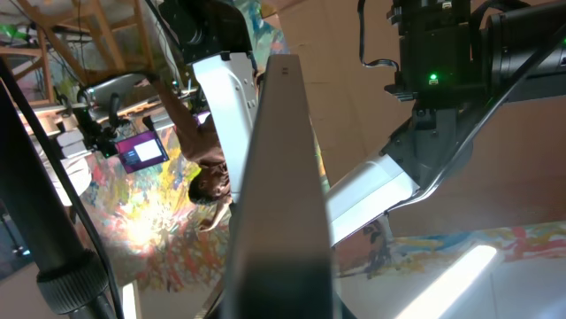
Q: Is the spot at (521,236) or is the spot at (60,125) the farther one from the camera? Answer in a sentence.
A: The spot at (521,236) is farther.
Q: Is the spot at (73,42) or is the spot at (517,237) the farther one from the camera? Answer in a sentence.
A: The spot at (517,237) is farther.
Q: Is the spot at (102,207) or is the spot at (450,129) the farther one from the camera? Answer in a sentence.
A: The spot at (102,207) is farther.
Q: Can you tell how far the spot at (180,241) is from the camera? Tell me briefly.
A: Approximately 3.02 metres.
